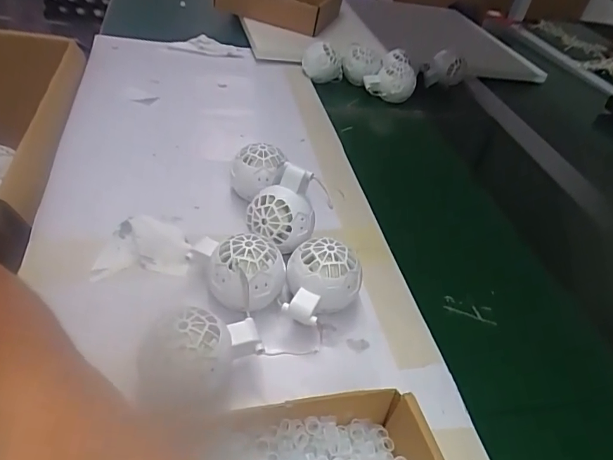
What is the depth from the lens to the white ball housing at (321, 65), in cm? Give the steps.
Opposite edges: (321, 41), (321, 83)
Real size across the view ≈ 7.0 cm
Size in the image = 83 - 41 = 42 px
Focal length ≈ 460 px
Distance = focal length · real size / size in the image = 460 · 7.0 / 42 = 76.7 cm
